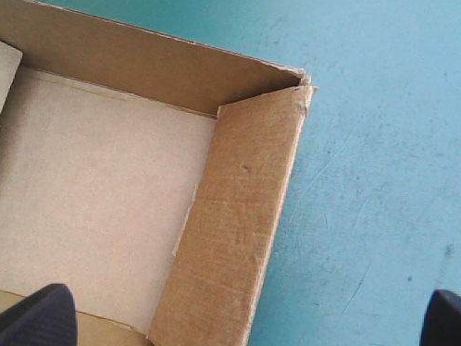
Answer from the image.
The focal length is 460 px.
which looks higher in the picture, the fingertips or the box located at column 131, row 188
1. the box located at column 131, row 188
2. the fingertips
1
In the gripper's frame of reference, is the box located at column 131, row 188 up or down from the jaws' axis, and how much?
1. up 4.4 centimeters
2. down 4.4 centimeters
2
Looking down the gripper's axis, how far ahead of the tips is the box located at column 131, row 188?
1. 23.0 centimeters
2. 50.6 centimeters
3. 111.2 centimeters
1
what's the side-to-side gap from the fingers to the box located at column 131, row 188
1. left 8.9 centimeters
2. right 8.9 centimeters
1
